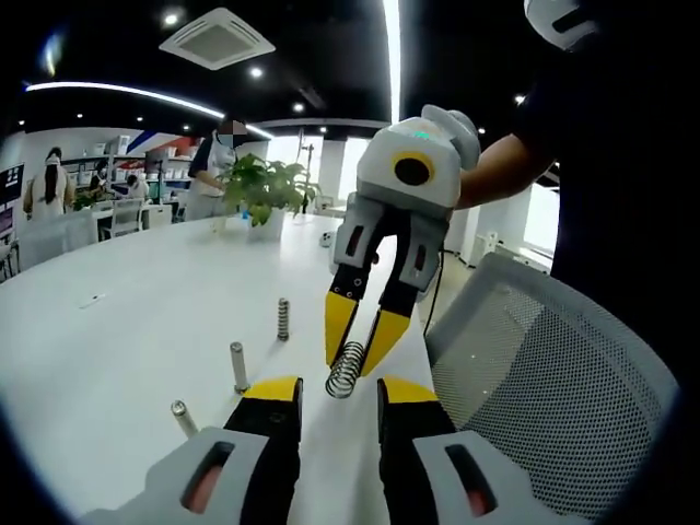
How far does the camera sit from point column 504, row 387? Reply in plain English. I'd say 17 cm.
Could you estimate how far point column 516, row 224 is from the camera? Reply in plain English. Roughly 390 cm from the viewpoint.
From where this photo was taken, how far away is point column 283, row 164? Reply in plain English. That's 76 cm.
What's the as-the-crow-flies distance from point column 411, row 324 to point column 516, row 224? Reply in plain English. Roughly 517 cm in a straight line.
